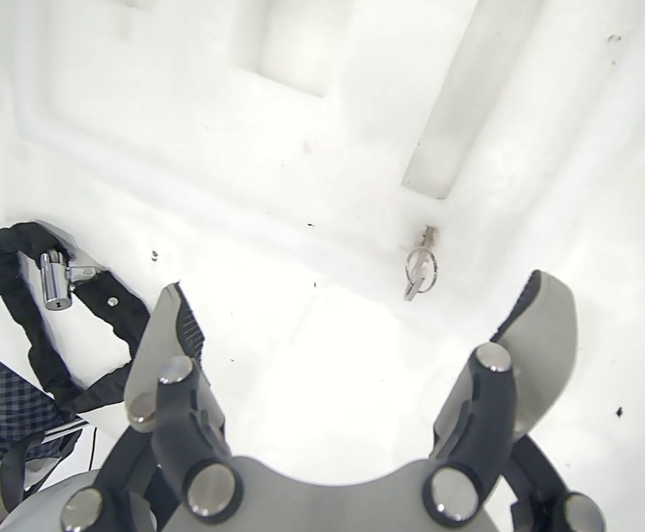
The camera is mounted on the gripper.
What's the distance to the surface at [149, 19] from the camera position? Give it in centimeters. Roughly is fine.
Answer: 16 cm.
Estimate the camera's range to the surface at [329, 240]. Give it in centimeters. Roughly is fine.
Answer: 17 cm.
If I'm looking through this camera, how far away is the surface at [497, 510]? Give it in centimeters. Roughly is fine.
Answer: 25 cm.
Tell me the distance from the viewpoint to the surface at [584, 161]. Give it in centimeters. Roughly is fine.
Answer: 12 cm.
